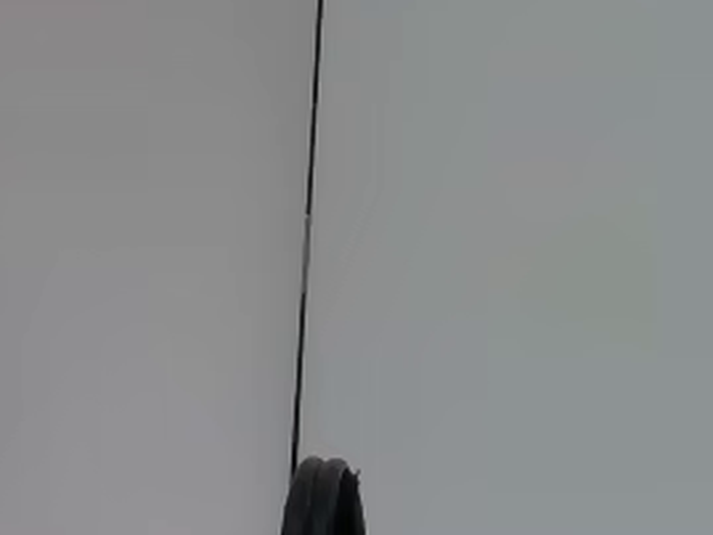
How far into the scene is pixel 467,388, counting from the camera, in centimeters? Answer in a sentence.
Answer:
The distance from the camera to pixel 467,388 comes out to 92.0 cm.
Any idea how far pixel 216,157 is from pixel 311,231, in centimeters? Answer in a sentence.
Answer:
The estimated distance from pixel 311,231 to pixel 216,157 is 11.8 cm.
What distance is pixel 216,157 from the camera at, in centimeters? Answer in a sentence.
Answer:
The range from the camera to pixel 216,157 is 85.0 cm.
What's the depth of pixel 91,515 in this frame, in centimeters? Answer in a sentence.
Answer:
The scene depth at pixel 91,515 is 78.1 cm.
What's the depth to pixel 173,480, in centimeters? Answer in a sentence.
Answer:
From the lens, pixel 173,480 is about 84.6 cm away.
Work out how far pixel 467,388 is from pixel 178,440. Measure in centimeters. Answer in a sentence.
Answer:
Pixel 178,440 lies at a distance from pixel 467,388 of about 17.4 cm.
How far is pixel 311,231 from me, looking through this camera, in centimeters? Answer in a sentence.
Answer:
In this image, the depth of pixel 311,231 is roughly 95.3 cm.
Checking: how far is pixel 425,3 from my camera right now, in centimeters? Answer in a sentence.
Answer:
Pixel 425,3 appears at a camera distance of 91.8 cm.
